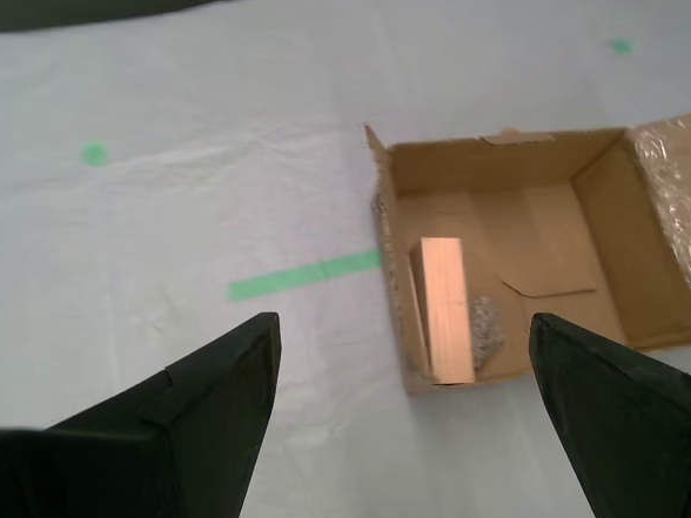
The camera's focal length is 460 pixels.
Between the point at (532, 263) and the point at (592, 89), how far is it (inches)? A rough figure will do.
10in

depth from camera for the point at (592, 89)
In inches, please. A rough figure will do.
22in

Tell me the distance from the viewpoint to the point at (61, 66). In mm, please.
515mm

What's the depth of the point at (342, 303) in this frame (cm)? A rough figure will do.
45cm

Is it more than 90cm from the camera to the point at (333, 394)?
No

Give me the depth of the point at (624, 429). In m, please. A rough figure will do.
0.07m

